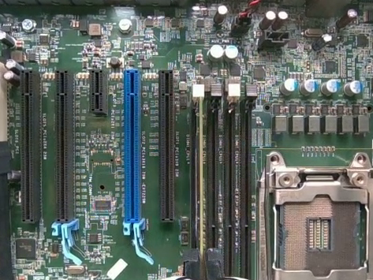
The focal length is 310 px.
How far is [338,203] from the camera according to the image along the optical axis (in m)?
0.192

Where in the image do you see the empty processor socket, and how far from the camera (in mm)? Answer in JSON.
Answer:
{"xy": [324, 231], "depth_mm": 192}

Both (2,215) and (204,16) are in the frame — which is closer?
(2,215)

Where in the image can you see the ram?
(202, 168)

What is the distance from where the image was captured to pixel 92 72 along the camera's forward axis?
0.185 m

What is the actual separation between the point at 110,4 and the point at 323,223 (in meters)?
0.190

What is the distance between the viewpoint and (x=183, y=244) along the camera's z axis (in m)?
0.189

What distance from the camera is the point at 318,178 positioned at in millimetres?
193

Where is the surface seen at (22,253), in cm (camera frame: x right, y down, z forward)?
(-10.0, 6.9, 18.4)

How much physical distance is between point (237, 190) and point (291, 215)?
1.47 inches

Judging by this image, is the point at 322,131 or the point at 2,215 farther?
the point at 322,131

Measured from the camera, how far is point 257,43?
0.198 meters

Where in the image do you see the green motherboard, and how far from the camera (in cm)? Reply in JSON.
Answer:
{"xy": [109, 168], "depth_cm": 19.0}

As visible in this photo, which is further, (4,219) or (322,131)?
(322,131)

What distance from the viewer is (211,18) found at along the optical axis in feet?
0.650

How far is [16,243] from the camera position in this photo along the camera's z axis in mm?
184

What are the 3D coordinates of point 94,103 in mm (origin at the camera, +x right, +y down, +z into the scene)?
(-54, -21, 183)

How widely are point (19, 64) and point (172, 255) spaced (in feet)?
0.491

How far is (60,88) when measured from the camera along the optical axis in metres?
0.184

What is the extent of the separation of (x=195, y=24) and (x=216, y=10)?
0.051 ft
